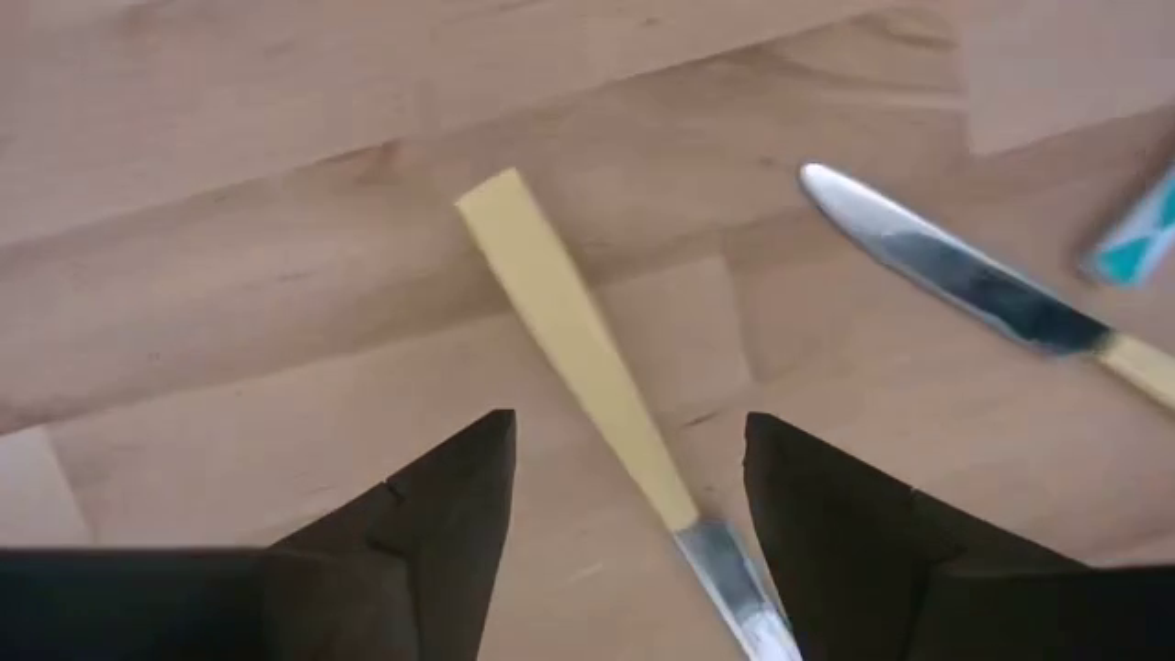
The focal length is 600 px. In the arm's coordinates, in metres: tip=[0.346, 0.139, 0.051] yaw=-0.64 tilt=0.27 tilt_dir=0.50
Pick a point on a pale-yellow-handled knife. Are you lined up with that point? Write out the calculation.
Pale-yellow-handled knife: pixel (573, 344)
Spot straight below the gripper: (599, 380)
Offset right in the image ≈ -0.007 m
Offset up in the image ≈ 0.010 m
Image right, in the arm's axes = (cos(yaw), sin(yaw)) = (cos(-0.64), sin(-0.64)) = (0.802, -0.597)
Image up, in the arm's axes = (-sin(yaw), cos(yaw)) = (0.597, 0.802)
Move = offset right · image right + offset up · image up = -0.007 · (0.802, -0.597) + 0.010 · (0.597, 0.802) = (0.000, 0.012) m
Goal = tip + move = (0.346, 0.139) + (0.000, 0.012) = (0.346, 0.151) m
Distance to move = √(0.000² + 0.012²) = 0.012 m
Lined up (within 0.02 m)? 0.012 < 0.02, so yes
